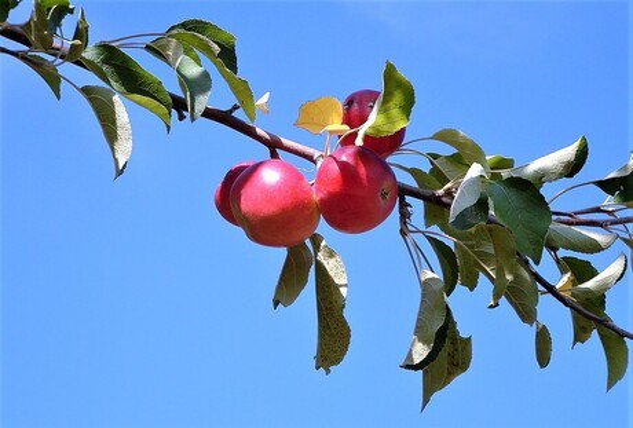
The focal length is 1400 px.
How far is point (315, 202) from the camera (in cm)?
88.6
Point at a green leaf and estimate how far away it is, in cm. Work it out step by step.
Pixel: (329, 306)
Edges: (322, 237), (329, 372)
Span in pixels = √((329 - 322)² + (372 - 237)²) = 135 px
True span ≈ 9.2 cm
Distance from the camera = focal length × true span / span in pixels = 1400 × 9.2 / 135 = 95.4 cm
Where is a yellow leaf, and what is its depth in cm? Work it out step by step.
Pixel: (319, 114)
Edges: (295, 123), (341, 106)
Span in pixels = √((341 - 295)² + (123 - 106)²) = 49 px
True span ≈ 3.2 cm
Distance from the camera = focal length × true span / span in pixels = 1400 × 3.2 / 49 = 91.4 cm
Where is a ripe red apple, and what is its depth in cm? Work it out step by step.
Pixel: (274, 204)
Edges: (242, 172), (307, 237)
Span in pixels = √((307 - 242)² + (237 - 172)²) = 92 px
True span ≈ 5.7 cm
Distance from the camera = focal length × true span / span in pixels = 1400 × 5.7 / 92 = 86.7 cm
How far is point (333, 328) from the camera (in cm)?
95.2
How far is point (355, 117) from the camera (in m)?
0.963
